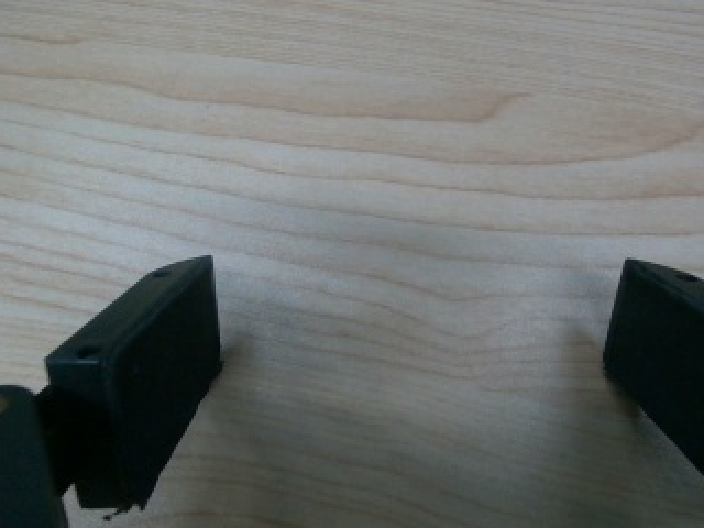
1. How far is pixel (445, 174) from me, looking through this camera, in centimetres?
12.2 cm from the camera.
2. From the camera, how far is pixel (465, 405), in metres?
Somewhere near 0.096 m.
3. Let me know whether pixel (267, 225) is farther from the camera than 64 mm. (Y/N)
Y
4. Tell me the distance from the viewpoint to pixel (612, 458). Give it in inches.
Its depth is about 3.6 in.
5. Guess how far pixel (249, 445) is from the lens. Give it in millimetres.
About 94 mm from the camera.
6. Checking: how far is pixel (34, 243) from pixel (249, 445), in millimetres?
~73 mm
